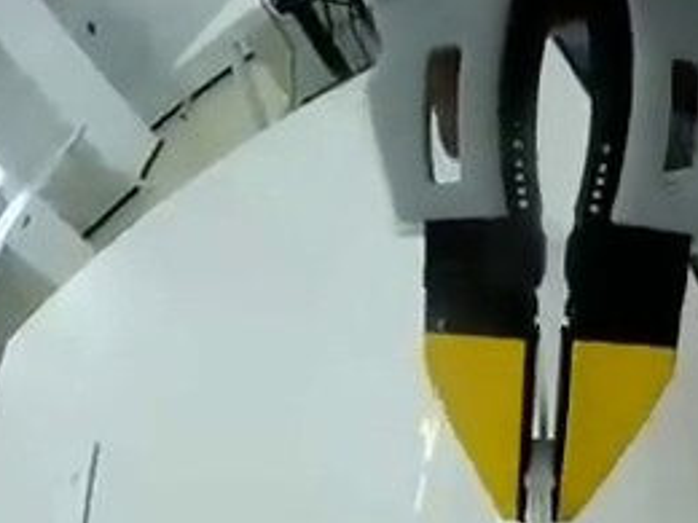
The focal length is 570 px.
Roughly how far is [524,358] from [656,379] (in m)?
0.030

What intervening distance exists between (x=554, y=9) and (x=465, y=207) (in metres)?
0.055

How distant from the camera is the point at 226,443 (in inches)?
17.12

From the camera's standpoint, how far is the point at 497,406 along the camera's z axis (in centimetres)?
12.5

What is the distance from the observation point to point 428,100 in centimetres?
11.6

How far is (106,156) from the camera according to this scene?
3622 millimetres

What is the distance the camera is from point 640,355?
10.9cm

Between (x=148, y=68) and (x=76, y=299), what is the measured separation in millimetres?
4053

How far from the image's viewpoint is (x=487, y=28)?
0.107 meters

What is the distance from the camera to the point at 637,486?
23.0 centimetres

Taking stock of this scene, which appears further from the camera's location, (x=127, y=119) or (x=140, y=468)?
(x=127, y=119)

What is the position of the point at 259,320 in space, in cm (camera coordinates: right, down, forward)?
(-8.3, 5.0, 51.4)

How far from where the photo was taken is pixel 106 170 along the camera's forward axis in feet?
11.959

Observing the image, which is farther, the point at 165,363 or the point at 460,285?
the point at 165,363

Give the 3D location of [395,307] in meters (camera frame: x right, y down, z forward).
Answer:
(0.034, 0.033, 0.415)

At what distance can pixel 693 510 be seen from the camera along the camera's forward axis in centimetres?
20.5

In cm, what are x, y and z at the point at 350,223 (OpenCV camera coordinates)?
(0.0, -3.4, 52.8)

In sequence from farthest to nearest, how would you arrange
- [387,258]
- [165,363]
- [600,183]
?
[165,363] → [387,258] → [600,183]

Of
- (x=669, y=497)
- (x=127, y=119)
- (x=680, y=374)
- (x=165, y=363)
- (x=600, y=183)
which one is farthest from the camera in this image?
(x=127, y=119)

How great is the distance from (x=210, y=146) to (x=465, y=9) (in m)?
3.513

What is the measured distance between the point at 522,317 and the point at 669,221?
0.038 metres

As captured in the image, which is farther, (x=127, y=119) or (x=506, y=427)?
(x=127, y=119)
